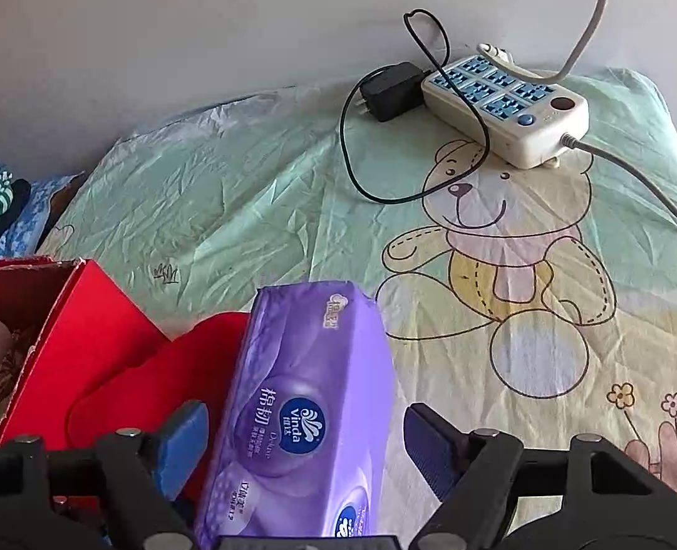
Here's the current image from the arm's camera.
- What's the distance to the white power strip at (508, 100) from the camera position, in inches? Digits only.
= 14.7
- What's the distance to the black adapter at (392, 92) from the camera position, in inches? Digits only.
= 17.4
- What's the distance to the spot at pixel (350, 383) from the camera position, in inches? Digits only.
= 7.6
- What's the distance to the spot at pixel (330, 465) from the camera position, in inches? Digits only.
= 6.7
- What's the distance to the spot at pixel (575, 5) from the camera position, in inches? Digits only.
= 15.1
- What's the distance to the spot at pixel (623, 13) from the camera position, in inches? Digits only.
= 14.5
